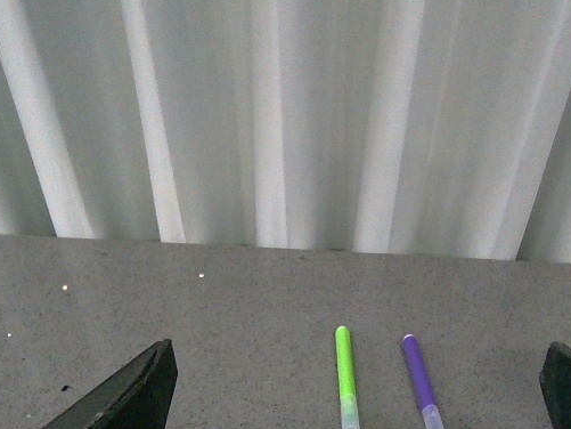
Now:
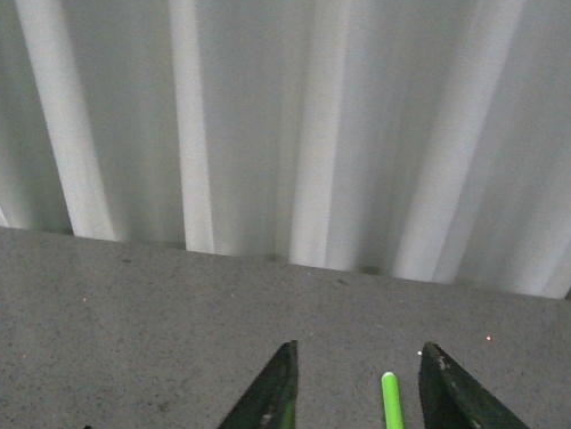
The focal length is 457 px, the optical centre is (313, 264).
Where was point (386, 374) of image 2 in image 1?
[339, 328]
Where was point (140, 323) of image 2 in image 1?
[116, 303]
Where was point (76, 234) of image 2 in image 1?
[58, 235]
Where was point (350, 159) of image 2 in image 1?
[297, 142]
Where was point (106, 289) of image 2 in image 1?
[85, 278]
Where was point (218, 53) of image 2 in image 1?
[169, 55]
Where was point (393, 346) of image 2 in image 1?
[349, 307]
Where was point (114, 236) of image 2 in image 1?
[93, 234]
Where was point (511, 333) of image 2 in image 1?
[460, 291]
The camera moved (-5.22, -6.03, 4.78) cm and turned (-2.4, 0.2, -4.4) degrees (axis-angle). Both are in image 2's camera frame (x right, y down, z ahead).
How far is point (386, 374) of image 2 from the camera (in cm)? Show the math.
Same point in image 1: (339, 328)
Lens distortion: small
Without the rotation = (339, 328) rotated by (2.4, -0.2, 4.4) degrees = (333, 310)
Parallax in y = 310 - 374 = -64 px
Pixels from centre = 310 - 264 = 46 px
Depth = (focal length * move down - pixels from centre * move ahead) / parallax = (457 * (-6.03) - 46 * 4.78) / (-64) = (-2755.71 - 219.88) / (-64) = -2975.59 / (-64) = 46.5 cm
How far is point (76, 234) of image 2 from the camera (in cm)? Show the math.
Same point in image 1: (58, 235)
Lens distortion: small
Without the rotation = (58, 235) rotated by (2.4, -0.2, 4.4) degrees = (58, 196)
Parallax in y = 196 - 234 = -38 px
Pixels from centre = 196 - 264 = -68 px
Depth = (focal length * move down - pixels from centre * move ahead) / parallax = (457 * (-6.03) - (-68) * 4.78) / (-38) = (-2755.71 - (-325.04)) / (-38) = -2430.67 / (-38) = 64.0 cm
